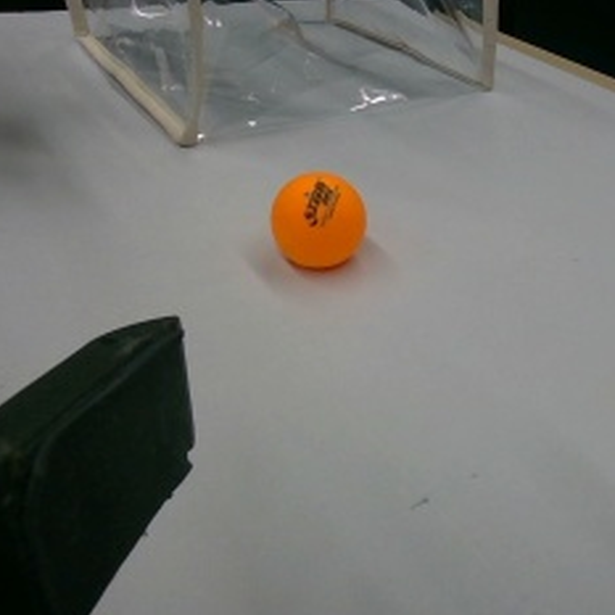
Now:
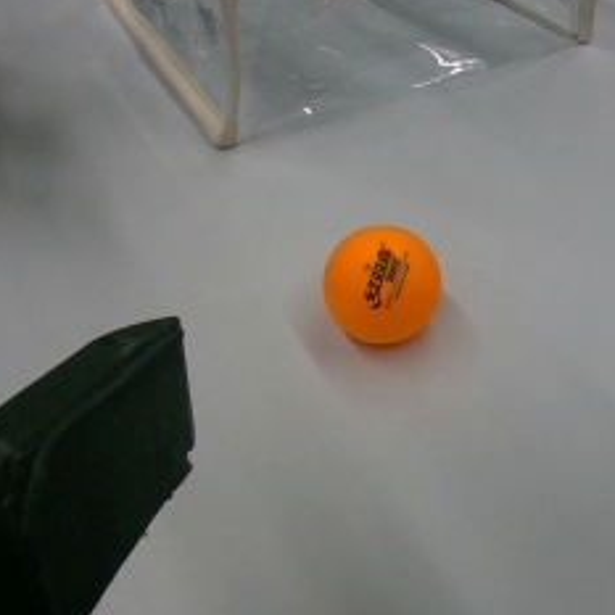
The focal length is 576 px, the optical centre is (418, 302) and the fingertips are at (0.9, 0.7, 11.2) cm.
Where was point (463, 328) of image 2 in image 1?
[385, 263]
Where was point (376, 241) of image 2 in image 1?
[313, 178]
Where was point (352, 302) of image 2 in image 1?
[294, 224]
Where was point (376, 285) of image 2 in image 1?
[314, 207]
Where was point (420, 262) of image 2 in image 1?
[349, 198]
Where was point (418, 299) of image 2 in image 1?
[347, 225]
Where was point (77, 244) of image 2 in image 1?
[55, 204]
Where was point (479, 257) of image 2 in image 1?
[398, 220]
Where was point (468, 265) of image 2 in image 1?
[390, 224]
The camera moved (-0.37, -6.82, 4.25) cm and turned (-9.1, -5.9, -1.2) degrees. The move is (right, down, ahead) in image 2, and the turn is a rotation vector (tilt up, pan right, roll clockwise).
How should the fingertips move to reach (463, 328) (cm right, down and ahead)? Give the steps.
Match in image 1: (385, 263)
Lens distortion: small
With the camera's turn undone = (385, 263) rotated by (9.1, 5.9, 1.2) degrees = (446, 169)
Parallax in y = 169 - 328 = -159 px
Pixels from centre = 169 - 302 = -133 px
Depth = (focal length * move down - pixels from centre * move ahead) / parallax = (576 * (-6.82) - (-133) * 4.25) / (-159) = (-3928.32 - (-565.25)) / (-159) = -3363.07 / (-159) = 21.2 cm
Right of the camera = (x - centre x) * depth / focal length = (463 - 418) * 21.2 / 576 = 1.7 cm
Down from the camera = (y - centre y) * depth / focal length = (328 - 302) * 21.2 / 576 = 1.0 cm
From the fingertips = (right, down, depth) - fingertips = (1.7, 1.0, 21.2) - (0.9, 0.7, 11.2) = (0.8, 0.3, 10.0) cm
Between the fingers? no
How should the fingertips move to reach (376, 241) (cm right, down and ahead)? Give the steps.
Match in image 1: (313, 178)
Lens distortion: small
With the camera's turn undone = (313, 178) rotated by (9.1, 5.9, 1.2) degrees = (374, 79)
Parallax in y = 79 - 241 = -162 px
Pixels from centre = 79 - 302 = -223 px
Depth = (focal length * move down - pixels from centre * move ahead) / parallax = (576 * (-6.82) - (-223) * 4.25) / (-162) = (-3928.32 - (-947.75)) / (-162) = -2980.57 / (-162) = 18.4 cm
Right of the camera = (x - centre x) * depth / focal length = (376 - 418) * 18.4 / 576 = -1.3 cm
Down from the camera = (y - centre y) * depth / focal length = (241 - 302) * 18.4 / 576 = -1.9 cm
From the fingertips = (right, down, depth) - fingertips = (-1.3, -1.9, 18.4) - (0.9, 0.7, 11.2) = (-2.2, -2.6, 7.2) cm
Between the fingers? no
